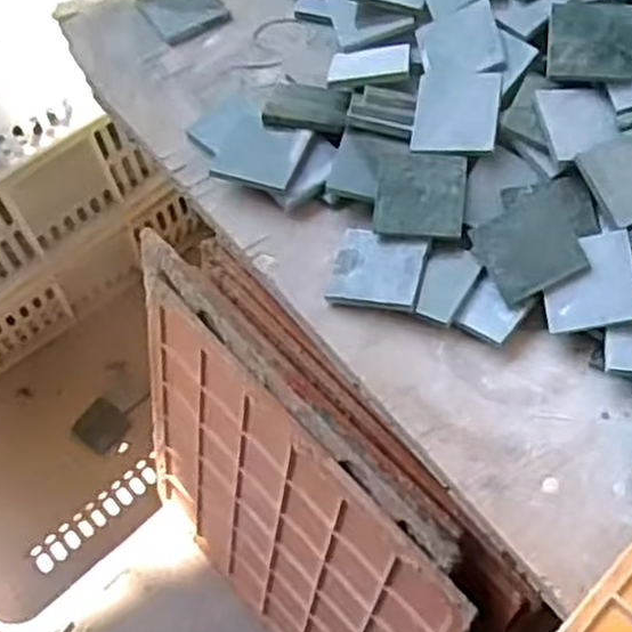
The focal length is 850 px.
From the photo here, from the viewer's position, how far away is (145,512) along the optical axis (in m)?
0.925

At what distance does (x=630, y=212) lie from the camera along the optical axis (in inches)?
17.35

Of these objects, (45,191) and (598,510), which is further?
(45,191)

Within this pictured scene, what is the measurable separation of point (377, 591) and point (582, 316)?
0.914 feet

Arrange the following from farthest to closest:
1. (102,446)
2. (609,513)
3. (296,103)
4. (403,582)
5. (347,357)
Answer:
(102,446)
(403,582)
(296,103)
(347,357)
(609,513)

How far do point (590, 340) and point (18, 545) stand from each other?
0.675 meters

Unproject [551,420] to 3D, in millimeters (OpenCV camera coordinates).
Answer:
(120, 53, 423)

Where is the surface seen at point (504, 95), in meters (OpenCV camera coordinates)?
(0.108, -0.126, 0.476)

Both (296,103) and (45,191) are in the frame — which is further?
(45,191)

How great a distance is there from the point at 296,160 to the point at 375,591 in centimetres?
31.2

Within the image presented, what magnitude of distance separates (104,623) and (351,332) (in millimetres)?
553

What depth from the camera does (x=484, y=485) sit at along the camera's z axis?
1.338 feet

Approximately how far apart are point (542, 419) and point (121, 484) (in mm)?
617

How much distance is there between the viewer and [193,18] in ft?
1.873

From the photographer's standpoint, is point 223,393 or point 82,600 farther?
point 82,600

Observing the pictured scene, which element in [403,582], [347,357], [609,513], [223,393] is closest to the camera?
[609,513]

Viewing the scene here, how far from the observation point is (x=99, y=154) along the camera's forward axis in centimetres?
84.5

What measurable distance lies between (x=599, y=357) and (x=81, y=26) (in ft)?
1.272

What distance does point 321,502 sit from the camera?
612mm

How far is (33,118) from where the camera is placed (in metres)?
0.743

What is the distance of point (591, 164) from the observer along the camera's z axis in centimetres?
44.6

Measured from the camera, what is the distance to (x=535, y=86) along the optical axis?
1.554 feet

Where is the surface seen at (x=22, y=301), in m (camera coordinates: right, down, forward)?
(-0.304, -0.015, 0.910)
